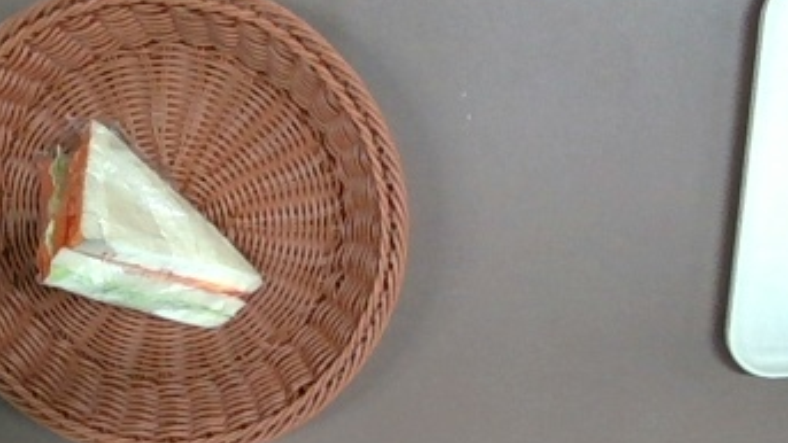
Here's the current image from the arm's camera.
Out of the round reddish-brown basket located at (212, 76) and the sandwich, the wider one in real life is the round reddish-brown basket.
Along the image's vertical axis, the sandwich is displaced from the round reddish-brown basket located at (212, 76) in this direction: down.
